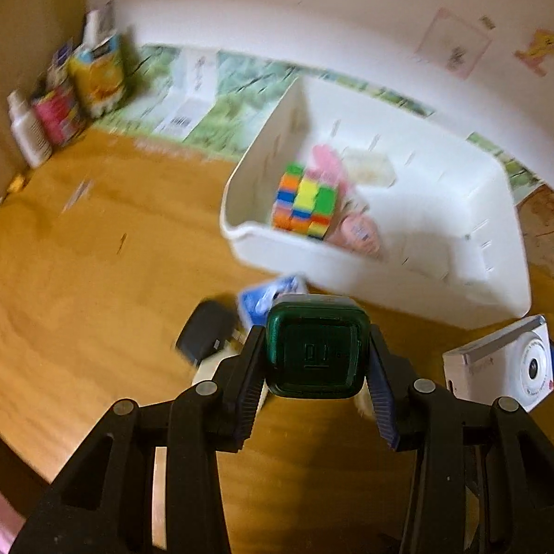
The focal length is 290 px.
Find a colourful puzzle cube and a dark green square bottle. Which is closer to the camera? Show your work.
Colourful puzzle cube: pixel (305, 201), depth ≈ 25.7 cm
Dark green square bottle: pixel (316, 349), depth ≈ 9.5 cm
Depths: 9.5 < 25.7
Answer: dark green square bottle
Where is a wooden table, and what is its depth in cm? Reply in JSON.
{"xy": [79, 274], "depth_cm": 22.9}
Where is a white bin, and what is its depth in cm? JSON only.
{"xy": [489, 208], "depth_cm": 33.7}
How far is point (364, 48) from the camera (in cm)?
26.8
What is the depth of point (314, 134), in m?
0.379
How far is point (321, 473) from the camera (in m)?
0.204
